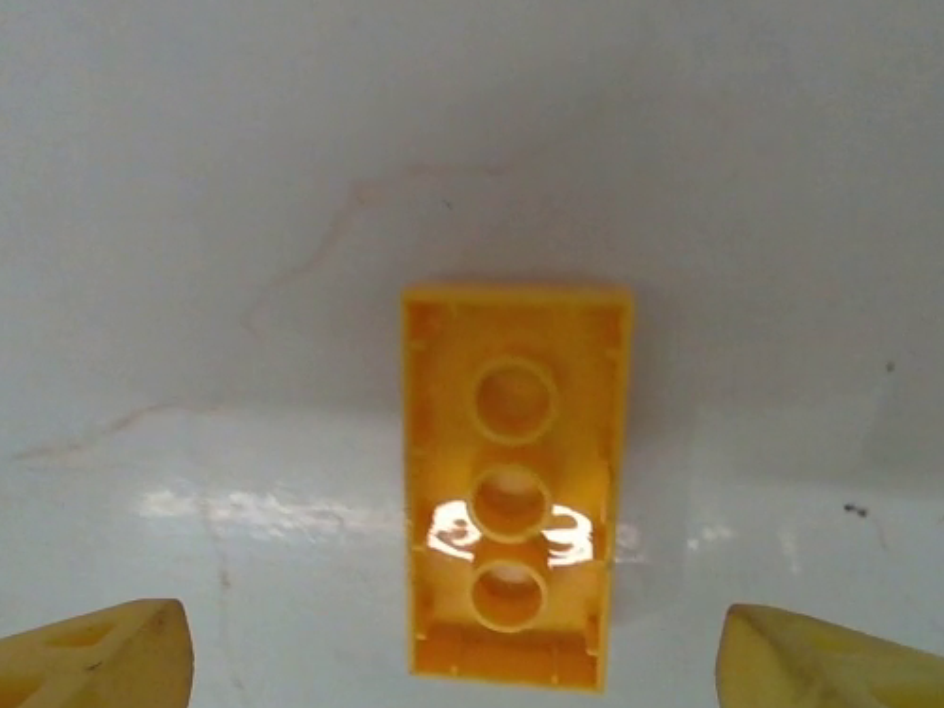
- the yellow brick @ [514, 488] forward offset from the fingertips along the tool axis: 0.9 inches
